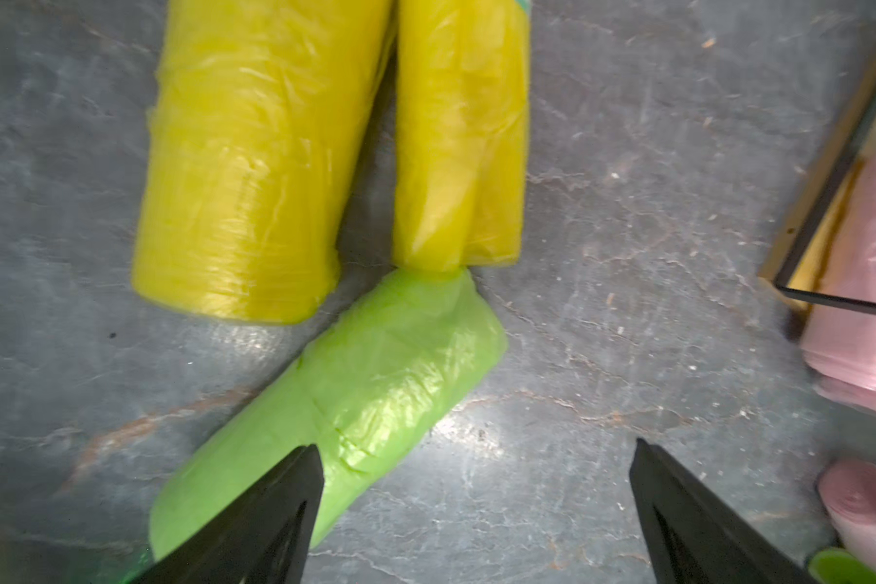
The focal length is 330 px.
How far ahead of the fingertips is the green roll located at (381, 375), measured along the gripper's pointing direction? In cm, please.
2.6 centimetres.
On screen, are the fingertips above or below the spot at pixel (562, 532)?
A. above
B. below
A
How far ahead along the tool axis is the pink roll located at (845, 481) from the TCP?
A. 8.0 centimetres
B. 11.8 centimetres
B
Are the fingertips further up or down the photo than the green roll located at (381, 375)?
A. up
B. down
B
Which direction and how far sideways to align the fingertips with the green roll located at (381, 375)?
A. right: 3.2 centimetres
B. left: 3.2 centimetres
B
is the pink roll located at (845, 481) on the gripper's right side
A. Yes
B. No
A
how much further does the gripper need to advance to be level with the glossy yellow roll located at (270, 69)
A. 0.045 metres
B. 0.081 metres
A
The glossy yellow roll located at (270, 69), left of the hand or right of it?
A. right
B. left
B
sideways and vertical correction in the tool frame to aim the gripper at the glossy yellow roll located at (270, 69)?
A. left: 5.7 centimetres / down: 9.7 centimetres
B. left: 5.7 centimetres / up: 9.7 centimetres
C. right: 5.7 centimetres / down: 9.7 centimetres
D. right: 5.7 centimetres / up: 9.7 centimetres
B
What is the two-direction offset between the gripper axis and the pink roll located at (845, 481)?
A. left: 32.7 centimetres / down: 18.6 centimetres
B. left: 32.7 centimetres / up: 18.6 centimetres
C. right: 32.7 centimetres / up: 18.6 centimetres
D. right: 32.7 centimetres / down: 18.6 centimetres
D
